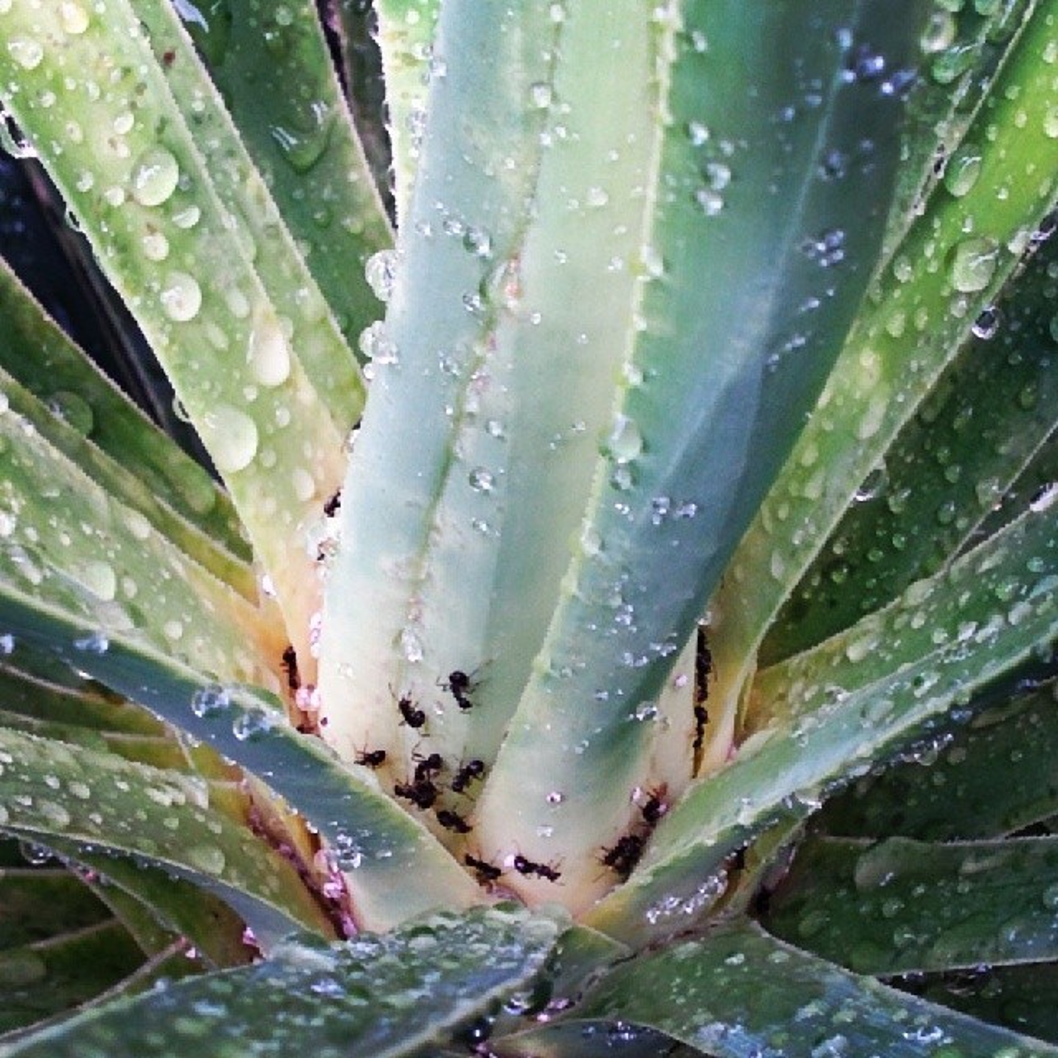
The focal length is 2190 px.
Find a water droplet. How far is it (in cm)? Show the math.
Location: (268, 349)
Endpoints: (263, 306), (271, 384)
Span in the image = √((271 - 263)² + (384 - 306)²) = 78 px
Actual span ≈ 1.2 cm
Depth = focal length · actual span / span in the image = 2190 · 1.2 / 78 = 33.7 cm
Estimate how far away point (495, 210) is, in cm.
27.2
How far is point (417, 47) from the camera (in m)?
0.346
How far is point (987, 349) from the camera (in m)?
0.360
